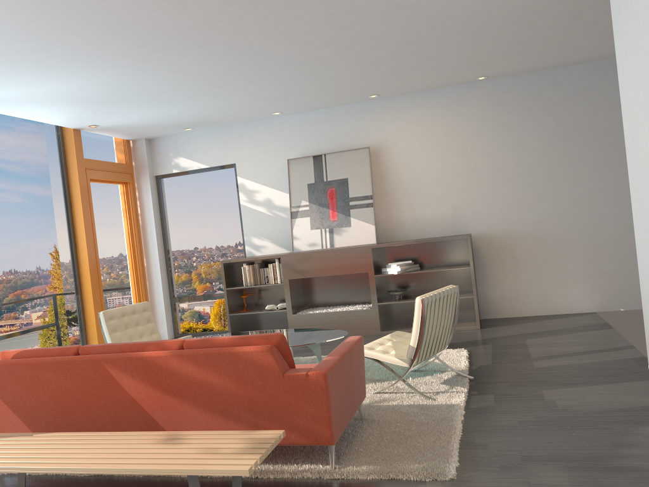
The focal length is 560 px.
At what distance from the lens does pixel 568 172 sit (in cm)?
717

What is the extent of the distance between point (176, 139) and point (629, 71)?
665 centimetres

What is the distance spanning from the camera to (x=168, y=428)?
3.47 metres

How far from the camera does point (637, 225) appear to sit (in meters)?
3.77

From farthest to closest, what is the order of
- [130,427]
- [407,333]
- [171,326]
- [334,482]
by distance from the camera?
1. [171,326]
2. [407,333]
3. [130,427]
4. [334,482]

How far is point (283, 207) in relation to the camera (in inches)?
325

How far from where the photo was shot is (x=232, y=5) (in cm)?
416

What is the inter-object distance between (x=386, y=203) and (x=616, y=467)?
5200mm

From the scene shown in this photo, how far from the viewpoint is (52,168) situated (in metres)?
7.34

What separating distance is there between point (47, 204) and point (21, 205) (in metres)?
0.44

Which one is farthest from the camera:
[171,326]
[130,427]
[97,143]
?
[171,326]

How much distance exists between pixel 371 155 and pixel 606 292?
3528mm

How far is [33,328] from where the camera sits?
6758 millimetres

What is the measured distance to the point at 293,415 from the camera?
3.23 m

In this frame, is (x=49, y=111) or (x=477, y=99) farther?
(x=477, y=99)

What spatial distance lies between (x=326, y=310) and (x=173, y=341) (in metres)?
4.13

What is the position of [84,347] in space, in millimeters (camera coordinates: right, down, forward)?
(-1545, 703, 3620)

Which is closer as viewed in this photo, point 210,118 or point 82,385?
point 82,385

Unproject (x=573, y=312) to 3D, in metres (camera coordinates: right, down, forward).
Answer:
(3.20, 0.95, 7.23)

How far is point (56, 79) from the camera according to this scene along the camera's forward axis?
5.40 m

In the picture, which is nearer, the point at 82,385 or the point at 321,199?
the point at 82,385

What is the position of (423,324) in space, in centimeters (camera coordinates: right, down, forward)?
(76, 66, 428)

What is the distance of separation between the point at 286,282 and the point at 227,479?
4286mm
